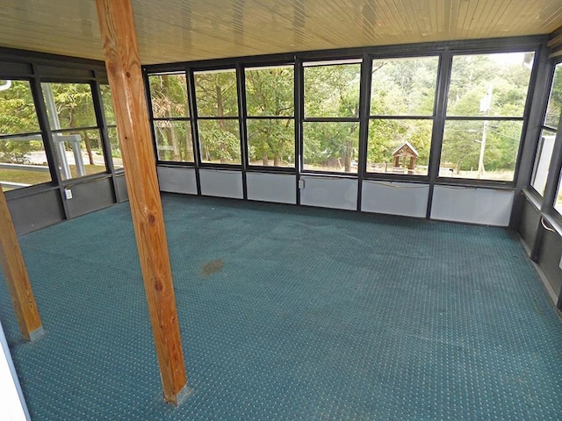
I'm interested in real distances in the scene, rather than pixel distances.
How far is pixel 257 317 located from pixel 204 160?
4102 mm

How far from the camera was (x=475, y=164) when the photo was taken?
4.52m

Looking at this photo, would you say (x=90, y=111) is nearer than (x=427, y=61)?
No

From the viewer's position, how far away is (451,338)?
7.96 ft

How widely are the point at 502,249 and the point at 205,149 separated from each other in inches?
187

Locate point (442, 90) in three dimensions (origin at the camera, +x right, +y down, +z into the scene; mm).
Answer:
(2068, -1538, 4383)

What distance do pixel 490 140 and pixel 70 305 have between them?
16.4 ft

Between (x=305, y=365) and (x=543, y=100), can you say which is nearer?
(x=305, y=365)

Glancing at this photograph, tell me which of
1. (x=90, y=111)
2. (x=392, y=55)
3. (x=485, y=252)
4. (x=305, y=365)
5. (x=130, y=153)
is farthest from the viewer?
(x=90, y=111)

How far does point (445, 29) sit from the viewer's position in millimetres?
3500

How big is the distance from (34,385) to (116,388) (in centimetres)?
52

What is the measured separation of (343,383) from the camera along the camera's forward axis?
207 centimetres

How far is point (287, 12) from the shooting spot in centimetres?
278

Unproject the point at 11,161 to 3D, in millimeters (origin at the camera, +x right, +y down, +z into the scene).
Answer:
(-3512, -636, 4457)

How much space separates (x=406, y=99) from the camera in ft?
15.1

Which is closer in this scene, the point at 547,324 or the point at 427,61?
the point at 547,324

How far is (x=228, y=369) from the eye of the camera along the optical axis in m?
2.20

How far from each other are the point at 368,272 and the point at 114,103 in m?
2.70

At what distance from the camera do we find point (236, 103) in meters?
5.63

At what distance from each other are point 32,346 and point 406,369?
8.50 feet

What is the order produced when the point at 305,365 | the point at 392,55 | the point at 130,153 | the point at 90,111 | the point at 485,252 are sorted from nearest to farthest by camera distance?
the point at 130,153, the point at 305,365, the point at 485,252, the point at 392,55, the point at 90,111

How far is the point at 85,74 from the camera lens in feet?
17.2

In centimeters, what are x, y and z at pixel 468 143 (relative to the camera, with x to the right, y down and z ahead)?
(246, -88, 448)
